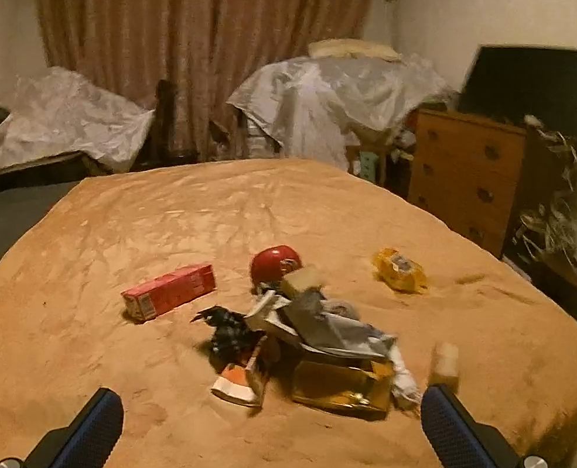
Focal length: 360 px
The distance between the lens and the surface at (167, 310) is 19.6 inches.
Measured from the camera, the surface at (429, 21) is 87.7 inches away.
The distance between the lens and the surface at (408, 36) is 98.7 inches.
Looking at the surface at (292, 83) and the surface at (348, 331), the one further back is the surface at (292, 83).
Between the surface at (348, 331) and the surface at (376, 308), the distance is 7.3 inches.
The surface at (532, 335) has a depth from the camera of 17.2 inches.
